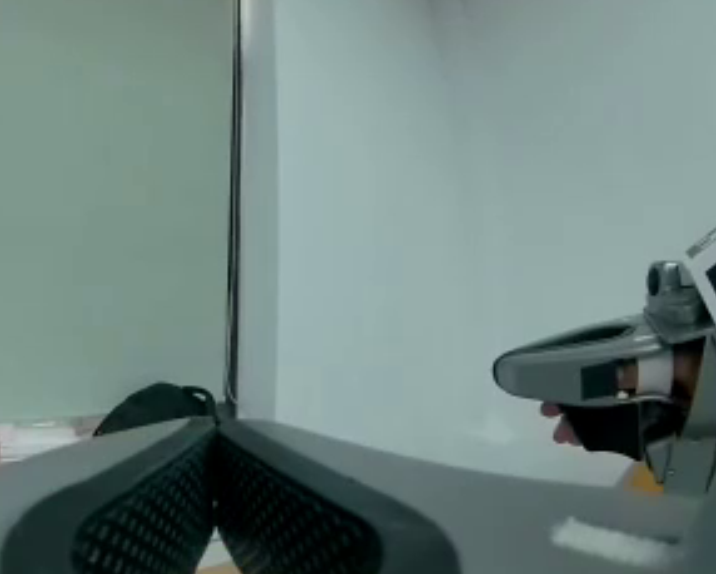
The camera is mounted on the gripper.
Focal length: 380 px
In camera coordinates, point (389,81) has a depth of 142.8 centimeters.
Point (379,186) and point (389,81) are 45.7 centimeters apart.
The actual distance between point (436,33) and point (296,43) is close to 95.4 centimeters.
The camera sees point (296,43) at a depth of 111.6 centimeters.
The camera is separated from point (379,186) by 136.1 centimeters.
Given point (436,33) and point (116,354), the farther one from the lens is point (436,33).
